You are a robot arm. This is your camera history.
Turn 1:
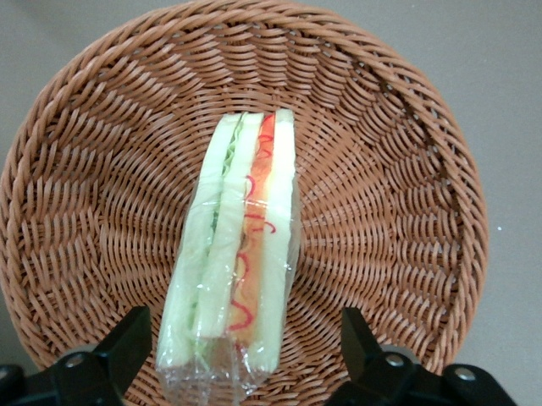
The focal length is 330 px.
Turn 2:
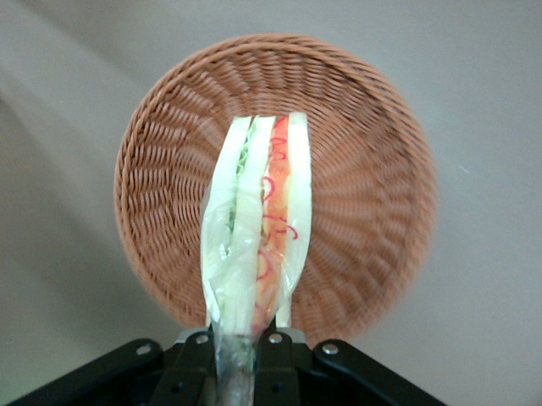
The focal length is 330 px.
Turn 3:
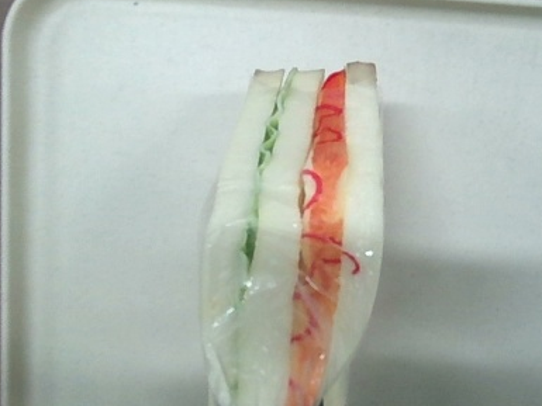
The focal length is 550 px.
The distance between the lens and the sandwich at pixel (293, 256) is 13.3 centimetres.
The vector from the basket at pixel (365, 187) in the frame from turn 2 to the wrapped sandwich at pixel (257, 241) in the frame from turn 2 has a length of 20.8 centimetres.
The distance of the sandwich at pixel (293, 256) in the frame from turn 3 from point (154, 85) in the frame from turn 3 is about 14.9 centimetres.
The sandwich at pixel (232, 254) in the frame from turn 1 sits 14.2 centimetres from the camera.
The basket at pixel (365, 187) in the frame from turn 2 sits 32.2 centimetres from the camera.
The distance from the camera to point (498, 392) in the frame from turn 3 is 25.0 centimetres.
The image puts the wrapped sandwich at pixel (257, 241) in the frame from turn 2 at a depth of 14.1 centimetres.
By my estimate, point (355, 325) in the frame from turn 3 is 13.2 centimetres from the camera.
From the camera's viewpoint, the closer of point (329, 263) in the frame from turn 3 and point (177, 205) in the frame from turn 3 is point (329, 263) in the frame from turn 3.
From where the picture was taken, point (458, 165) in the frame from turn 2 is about 32.1 centimetres away.
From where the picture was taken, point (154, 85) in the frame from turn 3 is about 25.3 centimetres away.
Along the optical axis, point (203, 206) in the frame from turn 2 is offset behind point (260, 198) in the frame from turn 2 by 19.4 centimetres.
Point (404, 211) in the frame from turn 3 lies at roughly 24.6 centimetres from the camera.
